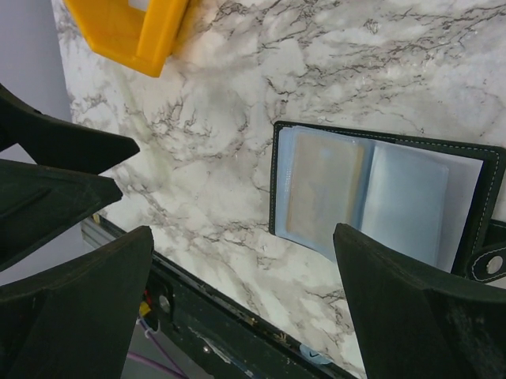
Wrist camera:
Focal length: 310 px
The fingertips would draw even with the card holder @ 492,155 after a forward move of 3.8 centimeters.
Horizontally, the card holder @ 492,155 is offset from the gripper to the right.
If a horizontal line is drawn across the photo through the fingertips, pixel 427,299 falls below it.
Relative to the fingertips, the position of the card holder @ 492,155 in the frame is higher.
